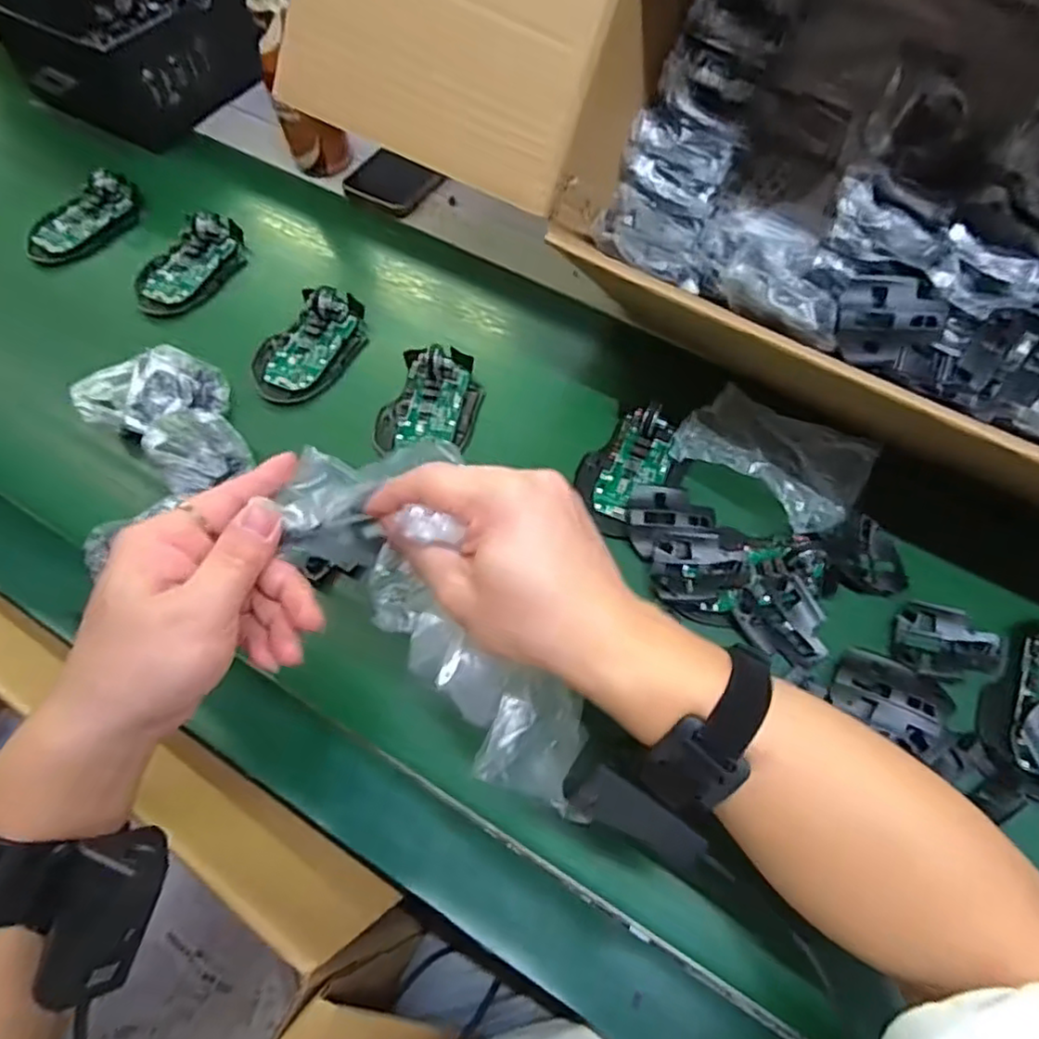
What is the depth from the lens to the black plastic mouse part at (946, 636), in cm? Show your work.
Edges: (890, 629), (1002, 658)
Physical size parallel to the image plane ≈ 7.8 cm
Size in pixels = √((1002 − 890)² + (658 − 629)²) = 116 px
Focal length ≈ 660 px
Distance from the camera = focal length × physical size ÷ size in pixels = 660 × 7.8 ÷ 116 = 44.4 cm
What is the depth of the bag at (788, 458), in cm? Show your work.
Edges: (681, 423), (858, 499)
Physical size parallel to the image plane ≈ 14.2 cm
Size in pixels = √((858 − 681)² + (499 − 423)²) = 193 px
Distance from the camera = focal length × physical size ÷ size in pixels = 660 × 14.2 ÷ 193 = 48.6 cm
